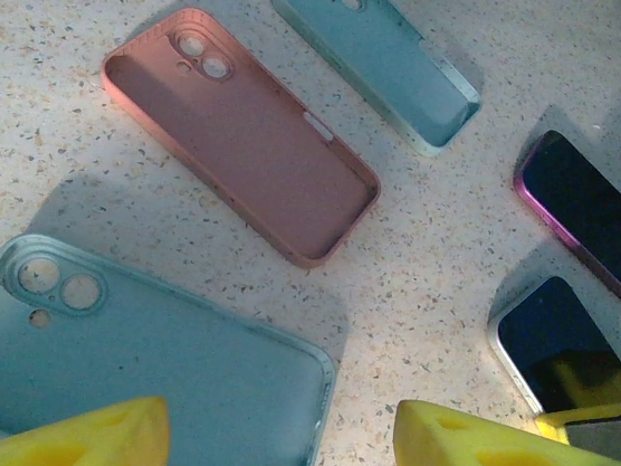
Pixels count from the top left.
Input: What is the true length of the pink phone case located at (x=183, y=78), not its size in pixels in metres? Format: JSON
Output: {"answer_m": 0.151}
Input: Find the depth of the pink phone case located at (x=183, y=78). In metres, please. Format: JSON
Output: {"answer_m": 0.233}
Input: What's the range from the camera to the teal case located at (x=67, y=333) in metres? Format: JSON
Output: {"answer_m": 0.176}
